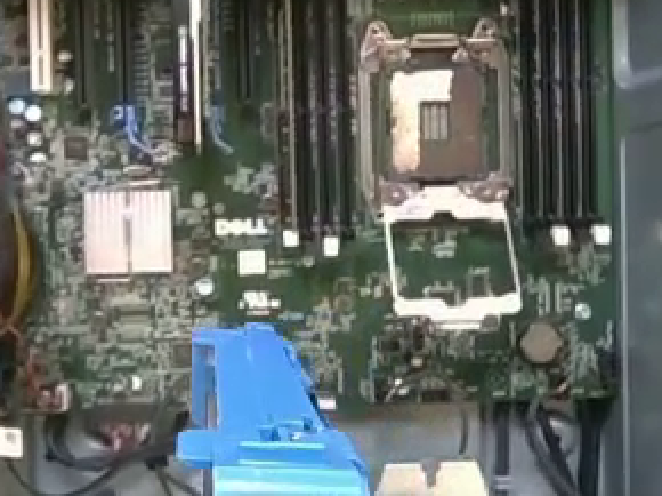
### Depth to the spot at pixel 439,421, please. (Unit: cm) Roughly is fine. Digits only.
49

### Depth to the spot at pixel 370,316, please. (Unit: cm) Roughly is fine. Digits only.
47

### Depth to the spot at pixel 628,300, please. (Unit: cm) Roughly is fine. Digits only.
49

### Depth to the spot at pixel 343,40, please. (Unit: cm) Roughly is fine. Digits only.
46

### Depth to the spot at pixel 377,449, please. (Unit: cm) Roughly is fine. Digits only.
49

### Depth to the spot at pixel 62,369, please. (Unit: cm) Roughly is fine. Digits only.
45

